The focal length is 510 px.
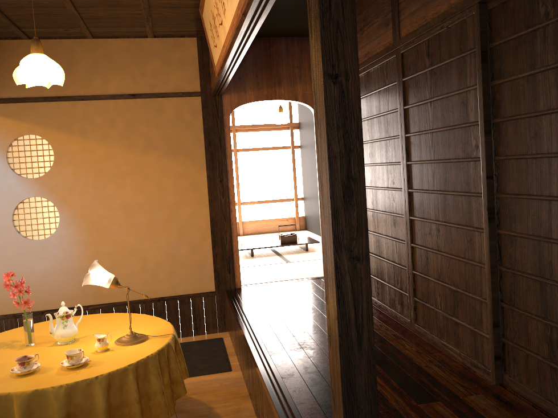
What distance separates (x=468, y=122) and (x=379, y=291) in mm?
1897

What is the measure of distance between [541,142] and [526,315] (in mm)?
846

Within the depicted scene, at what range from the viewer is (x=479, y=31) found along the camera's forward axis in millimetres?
2559

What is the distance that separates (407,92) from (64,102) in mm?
3278

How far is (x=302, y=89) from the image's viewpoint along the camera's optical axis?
17.4 feet

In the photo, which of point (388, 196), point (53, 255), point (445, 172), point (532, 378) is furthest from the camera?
point (53, 255)

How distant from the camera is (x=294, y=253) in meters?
7.24

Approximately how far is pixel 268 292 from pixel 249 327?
1.03m

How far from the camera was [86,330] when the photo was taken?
3.31m

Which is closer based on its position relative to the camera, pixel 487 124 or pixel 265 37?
pixel 487 124

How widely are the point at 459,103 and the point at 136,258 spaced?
3.49m

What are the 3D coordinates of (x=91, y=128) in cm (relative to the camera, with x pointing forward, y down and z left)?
(491, -78, 183)

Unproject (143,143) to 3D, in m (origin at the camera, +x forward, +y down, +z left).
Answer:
(5.02, -0.65, 1.34)

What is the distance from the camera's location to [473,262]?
2.80 m

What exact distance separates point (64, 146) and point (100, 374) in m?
2.97

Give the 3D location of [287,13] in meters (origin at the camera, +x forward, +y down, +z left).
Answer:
(4.44, -1.73, -0.08)

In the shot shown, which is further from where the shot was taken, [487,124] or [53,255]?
[53,255]

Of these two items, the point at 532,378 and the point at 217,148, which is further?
the point at 217,148

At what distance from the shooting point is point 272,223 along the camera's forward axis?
31.6 feet

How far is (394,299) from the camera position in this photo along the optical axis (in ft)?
13.0

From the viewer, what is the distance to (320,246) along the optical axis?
768cm

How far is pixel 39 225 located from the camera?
711 cm

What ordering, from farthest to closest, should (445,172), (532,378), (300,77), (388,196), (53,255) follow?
1. (300,77)
2. (53,255)
3. (388,196)
4. (445,172)
5. (532,378)
